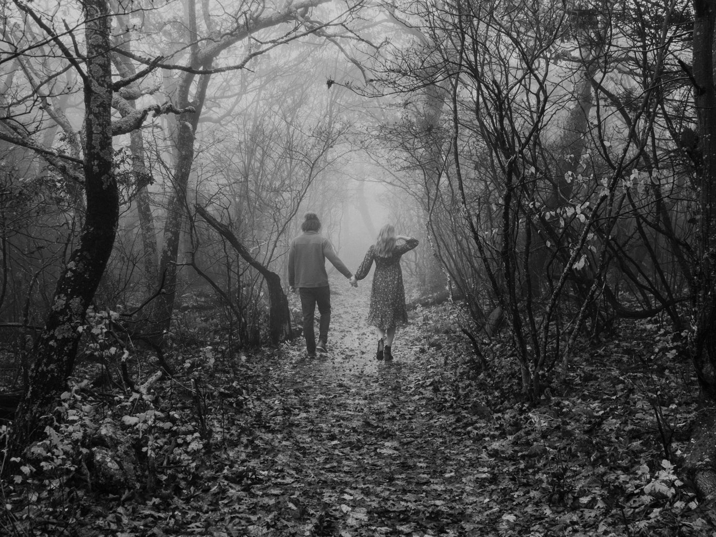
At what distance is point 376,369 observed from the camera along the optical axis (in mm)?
8238

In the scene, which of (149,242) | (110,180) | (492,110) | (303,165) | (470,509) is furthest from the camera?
(303,165)

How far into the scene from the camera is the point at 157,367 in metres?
6.52

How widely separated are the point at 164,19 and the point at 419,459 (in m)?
15.2

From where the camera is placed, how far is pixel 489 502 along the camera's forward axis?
359cm

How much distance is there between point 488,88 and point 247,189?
7.59 metres

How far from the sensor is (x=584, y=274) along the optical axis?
22.2ft

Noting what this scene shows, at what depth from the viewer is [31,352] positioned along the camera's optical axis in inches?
183

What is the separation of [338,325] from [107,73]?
974 centimetres

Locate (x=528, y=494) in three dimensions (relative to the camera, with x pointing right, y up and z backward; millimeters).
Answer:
(1204, -1590, -3591)

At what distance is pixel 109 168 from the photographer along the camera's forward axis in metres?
4.27

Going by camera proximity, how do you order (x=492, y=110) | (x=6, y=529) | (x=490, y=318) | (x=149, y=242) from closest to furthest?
(x=6, y=529), (x=492, y=110), (x=490, y=318), (x=149, y=242)

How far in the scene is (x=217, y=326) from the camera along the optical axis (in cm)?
971

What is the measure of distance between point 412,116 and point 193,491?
9471 millimetres

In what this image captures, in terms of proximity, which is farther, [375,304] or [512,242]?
[375,304]

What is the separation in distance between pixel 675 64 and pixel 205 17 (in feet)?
34.5

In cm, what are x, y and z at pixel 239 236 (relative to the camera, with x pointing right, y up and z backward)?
(-275, 75, -1195)

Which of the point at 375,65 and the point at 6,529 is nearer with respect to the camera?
the point at 6,529

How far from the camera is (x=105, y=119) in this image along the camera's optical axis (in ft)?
14.1

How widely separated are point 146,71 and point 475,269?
6091 millimetres

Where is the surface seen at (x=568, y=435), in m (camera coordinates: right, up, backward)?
(1.75, -1.39, -4.24)

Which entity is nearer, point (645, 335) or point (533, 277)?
point (645, 335)

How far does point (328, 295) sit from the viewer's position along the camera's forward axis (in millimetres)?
9205
